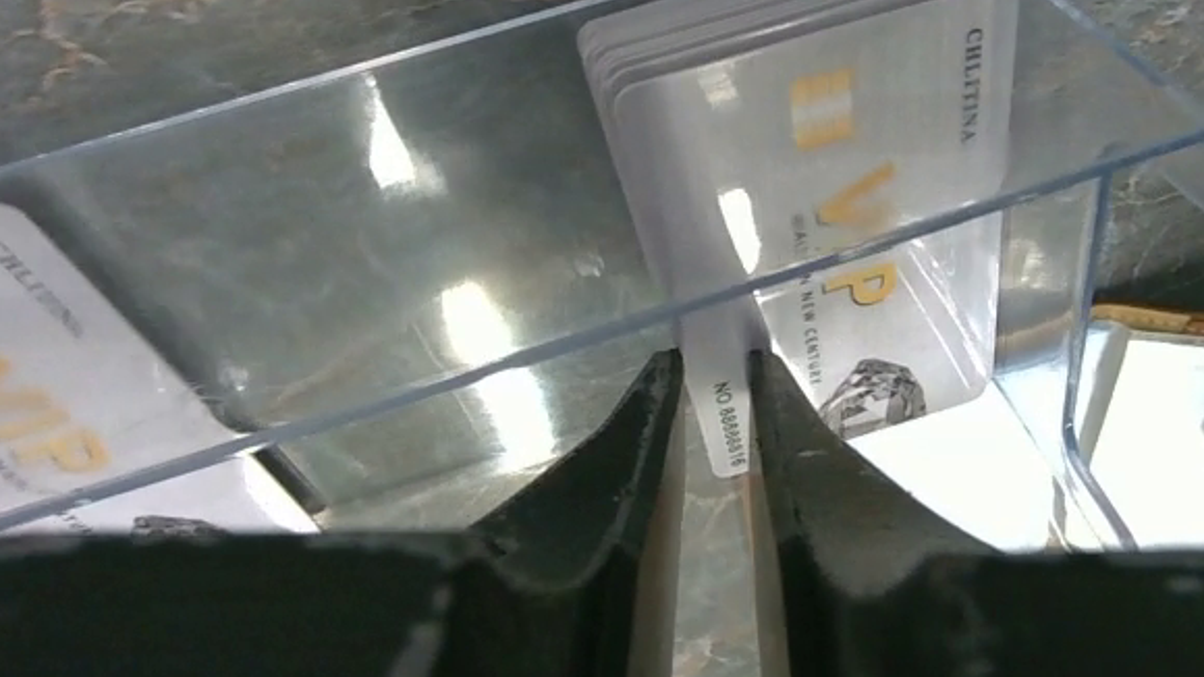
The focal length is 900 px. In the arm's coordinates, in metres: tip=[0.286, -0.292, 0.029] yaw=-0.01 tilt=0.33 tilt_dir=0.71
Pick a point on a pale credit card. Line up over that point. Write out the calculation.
Pale credit card: pixel (19, 401)
Spot straight below the gripper: (690, 294)
Offset right in the picture ≈ -0.109 m
Offset up in the picture ≈ 0.002 m
Picture right, in the arm's axes = (cos(yaw), sin(yaw)) = (cos(-0.01), sin(-0.01)) = (1.000, -0.010)
Picture up, in the arm's axes = (-sin(yaw), cos(yaw)) = (0.010, 1.000)
Move = offset right × picture right + offset up × picture up = -0.109 × (1.000, -0.010) + 0.002 × (0.010, 1.000) = (-0.109, 0.003) m
New position = tip + move = (0.286, -0.292) + (-0.109, 0.003) = (0.177, -0.289) m
Length of the move = √((-0.109)² + 0.003²) = 0.109 m
Lined up before the move (within 0.02 m)? 0.109 ≥ 0.02, so no
